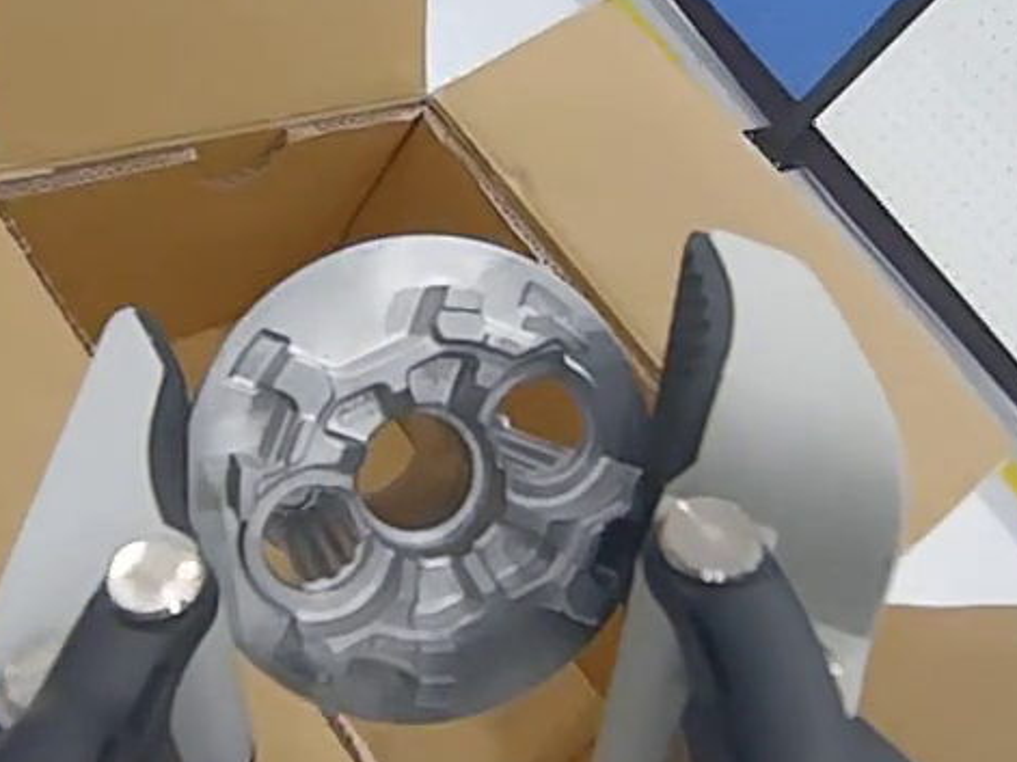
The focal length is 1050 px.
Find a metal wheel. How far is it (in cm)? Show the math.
Position in the image: (376, 540)
Edges: (418, 234), (418, 724)
Size in the image = 724 − 234 = 490 px
Actual size ≈ 5.4 cm
Depth = focal length × actual size / size in the image = 1050 × 5.4 / 490 = 11.6 cm
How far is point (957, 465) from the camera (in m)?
0.474
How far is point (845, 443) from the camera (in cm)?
9.6
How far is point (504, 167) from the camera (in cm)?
49.7
